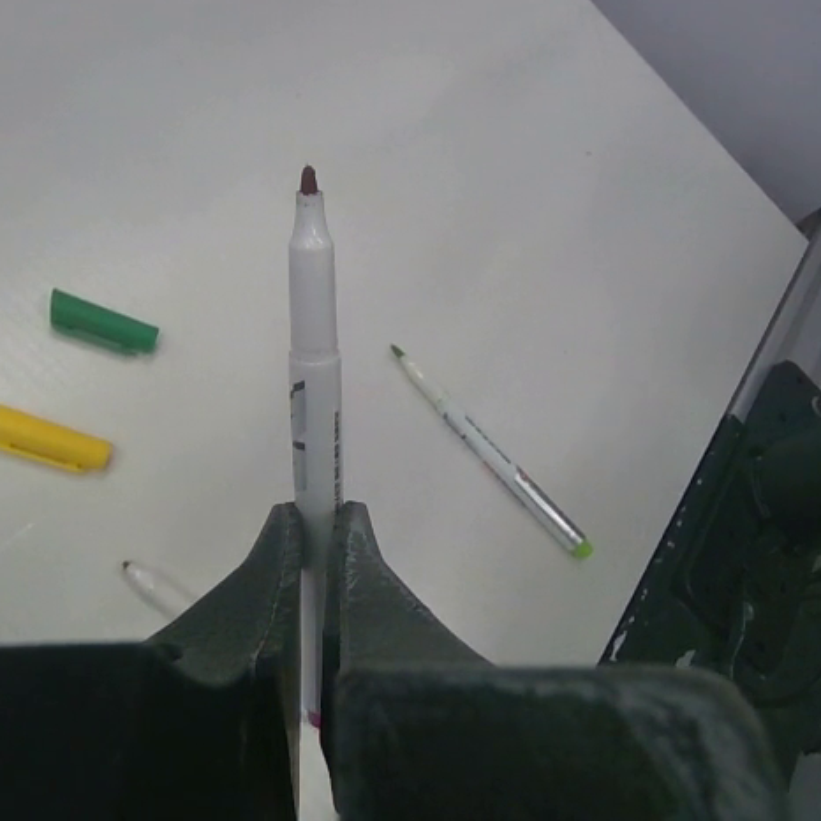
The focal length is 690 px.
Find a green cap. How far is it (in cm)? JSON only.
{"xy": [76, 318], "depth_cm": 25.8}
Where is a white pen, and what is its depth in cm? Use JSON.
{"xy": [541, 508], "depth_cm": 32.4}
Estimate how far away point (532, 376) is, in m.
0.36
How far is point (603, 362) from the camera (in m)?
0.38
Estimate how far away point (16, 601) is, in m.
0.23
